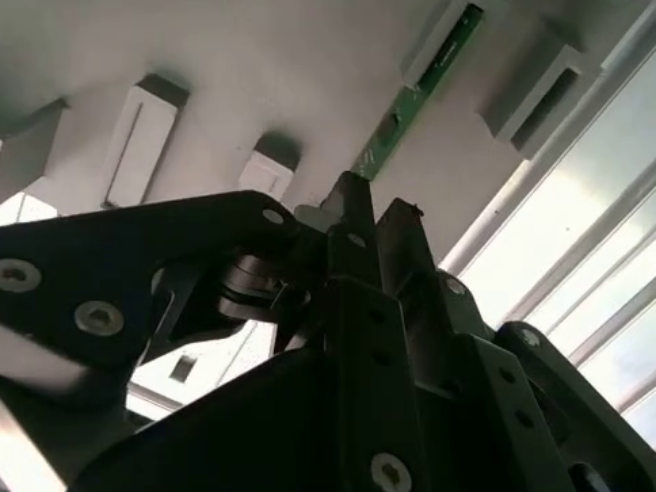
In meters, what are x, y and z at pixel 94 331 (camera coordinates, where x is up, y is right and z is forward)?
(-0.011, -0.031, 0.072)

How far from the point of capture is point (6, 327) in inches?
2.63

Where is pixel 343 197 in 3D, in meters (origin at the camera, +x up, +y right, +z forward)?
(0.013, 0.004, 0.142)

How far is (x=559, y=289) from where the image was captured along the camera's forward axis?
0.773 ft

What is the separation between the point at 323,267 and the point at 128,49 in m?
0.13

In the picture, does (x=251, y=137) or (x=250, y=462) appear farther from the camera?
(x=251, y=137)

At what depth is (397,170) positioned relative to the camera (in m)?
0.20

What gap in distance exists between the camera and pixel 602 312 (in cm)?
24.0

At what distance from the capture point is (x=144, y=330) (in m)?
0.08

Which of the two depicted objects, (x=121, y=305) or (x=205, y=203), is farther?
(x=205, y=203)

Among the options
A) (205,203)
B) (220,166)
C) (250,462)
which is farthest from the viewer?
(220,166)

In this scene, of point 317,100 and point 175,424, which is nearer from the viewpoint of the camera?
point 175,424

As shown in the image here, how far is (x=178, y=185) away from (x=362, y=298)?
0.14 m

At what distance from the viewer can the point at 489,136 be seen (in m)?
0.20

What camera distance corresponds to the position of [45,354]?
67 mm

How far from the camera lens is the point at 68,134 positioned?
210 millimetres

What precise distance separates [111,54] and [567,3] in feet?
0.52

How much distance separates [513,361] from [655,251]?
16.1 cm

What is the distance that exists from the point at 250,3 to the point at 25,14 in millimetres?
81

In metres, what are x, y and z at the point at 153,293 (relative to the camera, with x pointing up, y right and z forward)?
(-0.008, -0.028, 0.087)

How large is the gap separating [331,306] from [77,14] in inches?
6.13

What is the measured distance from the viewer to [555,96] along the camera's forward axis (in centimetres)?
16.8

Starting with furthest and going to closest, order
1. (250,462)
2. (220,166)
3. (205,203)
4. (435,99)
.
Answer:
(220,166) > (435,99) > (205,203) > (250,462)
